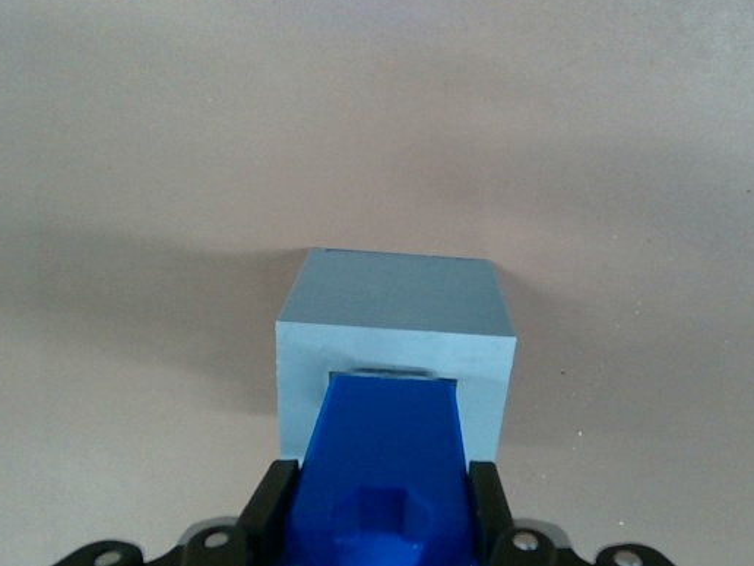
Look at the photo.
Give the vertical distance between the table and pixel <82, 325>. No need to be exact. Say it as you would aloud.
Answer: zero centimetres
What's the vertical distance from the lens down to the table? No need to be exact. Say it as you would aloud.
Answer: twenty-six centimetres
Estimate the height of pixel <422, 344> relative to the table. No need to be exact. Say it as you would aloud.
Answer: eight centimetres
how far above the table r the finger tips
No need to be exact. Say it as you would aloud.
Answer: fourteen centimetres
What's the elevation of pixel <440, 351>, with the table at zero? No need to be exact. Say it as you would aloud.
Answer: eight centimetres
